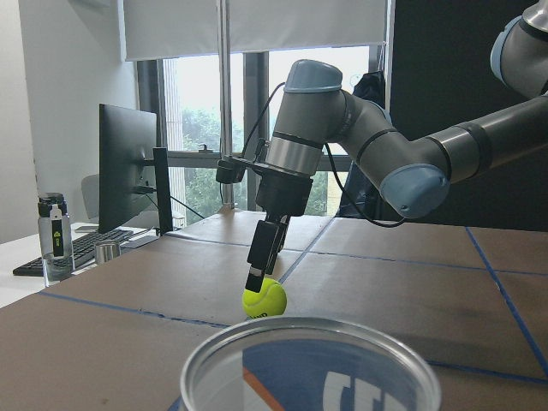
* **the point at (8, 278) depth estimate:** 105 cm
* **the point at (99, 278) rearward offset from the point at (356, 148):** 23 cm
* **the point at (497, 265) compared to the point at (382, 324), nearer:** the point at (382, 324)
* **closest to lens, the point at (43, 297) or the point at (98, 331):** the point at (98, 331)
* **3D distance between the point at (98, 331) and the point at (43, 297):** 19 cm
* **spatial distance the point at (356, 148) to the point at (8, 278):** 99 cm
